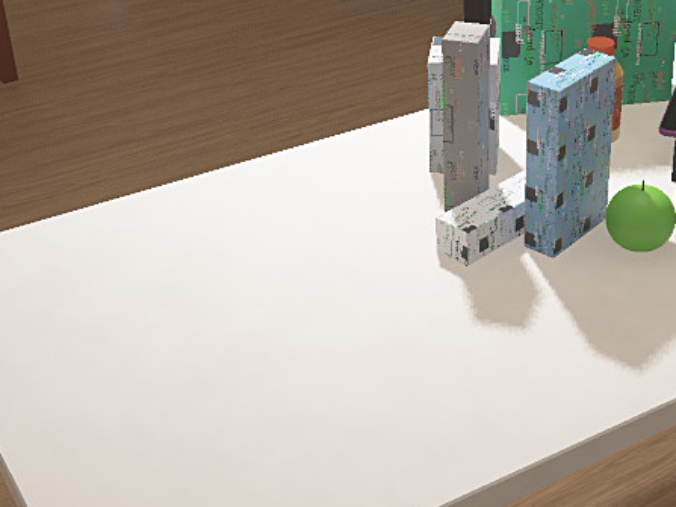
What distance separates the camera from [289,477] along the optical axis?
1017 mm

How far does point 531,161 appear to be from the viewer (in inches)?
47.85

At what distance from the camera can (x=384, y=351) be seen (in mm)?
1144

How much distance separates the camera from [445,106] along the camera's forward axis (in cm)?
125.2

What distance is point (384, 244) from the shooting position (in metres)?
1.291

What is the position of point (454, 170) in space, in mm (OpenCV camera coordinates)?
(116, -83, 1287)

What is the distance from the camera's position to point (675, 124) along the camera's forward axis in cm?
145.6

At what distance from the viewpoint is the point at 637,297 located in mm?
1189

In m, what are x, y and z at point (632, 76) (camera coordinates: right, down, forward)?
(0.347, -0.209, 1.503)

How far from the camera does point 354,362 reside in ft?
3.719

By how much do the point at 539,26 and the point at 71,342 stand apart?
2.076 ft

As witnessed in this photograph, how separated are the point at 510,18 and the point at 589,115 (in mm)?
277
